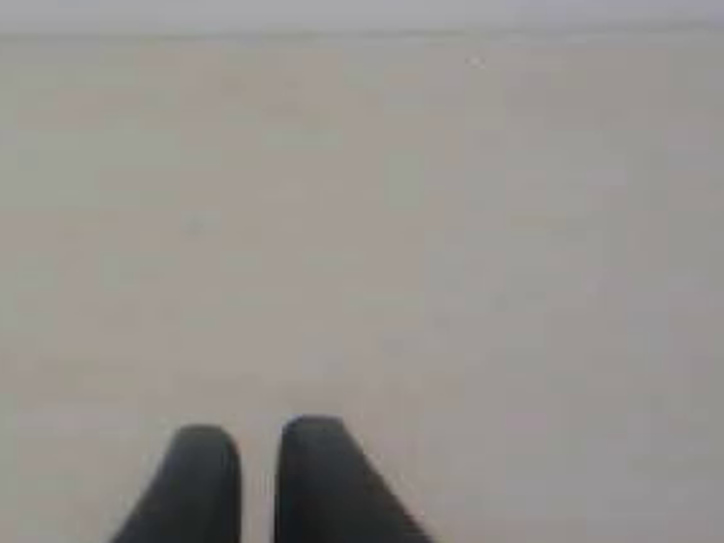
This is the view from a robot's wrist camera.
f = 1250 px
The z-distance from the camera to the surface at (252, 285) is 487 mm.
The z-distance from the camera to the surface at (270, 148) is 585 mm.
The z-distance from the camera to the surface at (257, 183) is 555 mm.
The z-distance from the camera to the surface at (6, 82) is 649 mm.
